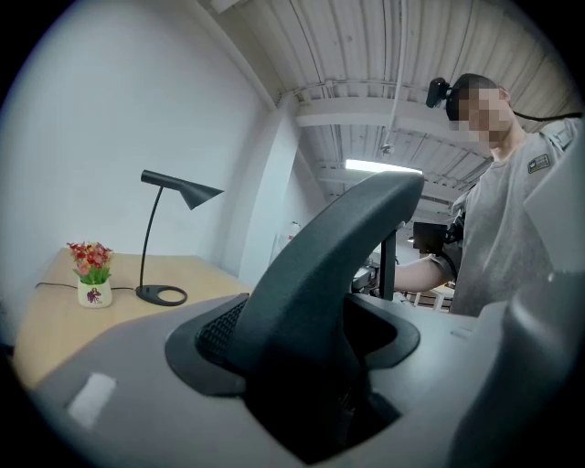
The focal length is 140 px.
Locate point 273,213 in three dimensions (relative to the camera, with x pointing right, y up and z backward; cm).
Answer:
(-23.1, 20.5, -156.5)

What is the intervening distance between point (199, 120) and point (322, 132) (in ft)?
6.319

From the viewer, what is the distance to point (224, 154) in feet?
3.497

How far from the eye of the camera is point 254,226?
1.304 metres

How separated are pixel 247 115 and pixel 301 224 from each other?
7.571 feet

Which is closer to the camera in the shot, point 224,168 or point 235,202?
point 224,168

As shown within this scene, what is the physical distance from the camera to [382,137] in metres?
1.694

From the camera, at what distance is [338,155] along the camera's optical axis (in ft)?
8.383

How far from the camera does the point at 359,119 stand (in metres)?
1.240

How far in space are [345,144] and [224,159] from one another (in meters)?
2.134

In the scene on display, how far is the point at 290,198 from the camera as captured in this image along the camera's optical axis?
2.405 m

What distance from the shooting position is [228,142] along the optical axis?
3.487 feet

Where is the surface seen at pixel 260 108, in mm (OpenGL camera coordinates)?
(-376, 1407, -1242)

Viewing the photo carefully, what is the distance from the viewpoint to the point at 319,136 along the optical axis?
2146 mm

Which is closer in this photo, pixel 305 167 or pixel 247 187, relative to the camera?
pixel 247 187

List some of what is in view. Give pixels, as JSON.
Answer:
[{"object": "rail", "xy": [320, 274]}]

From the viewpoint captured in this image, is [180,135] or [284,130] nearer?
[180,135]

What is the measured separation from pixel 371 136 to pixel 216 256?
2.720 meters
